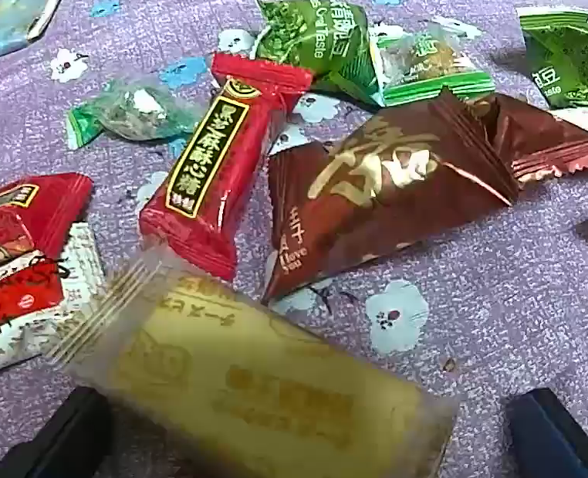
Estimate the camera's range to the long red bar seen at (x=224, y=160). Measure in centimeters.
Somewhere near 13.2 centimeters.
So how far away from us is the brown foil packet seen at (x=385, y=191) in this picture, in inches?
Somewhere near 4.0 inches.
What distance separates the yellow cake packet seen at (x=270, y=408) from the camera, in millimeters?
95 millimeters.
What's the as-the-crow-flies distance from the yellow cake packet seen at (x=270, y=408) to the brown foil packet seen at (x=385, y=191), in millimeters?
Roughly 53 millimeters in a straight line.
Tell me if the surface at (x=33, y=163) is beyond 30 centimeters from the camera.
No.
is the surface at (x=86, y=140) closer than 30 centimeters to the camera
Yes.
